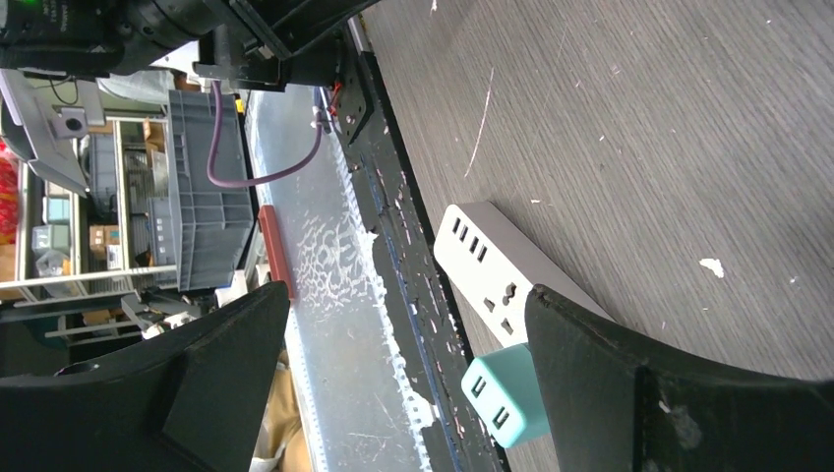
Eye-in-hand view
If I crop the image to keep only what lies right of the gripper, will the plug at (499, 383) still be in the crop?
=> yes
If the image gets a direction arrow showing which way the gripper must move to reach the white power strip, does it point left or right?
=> right
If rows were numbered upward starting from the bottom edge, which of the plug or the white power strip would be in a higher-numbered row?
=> the white power strip
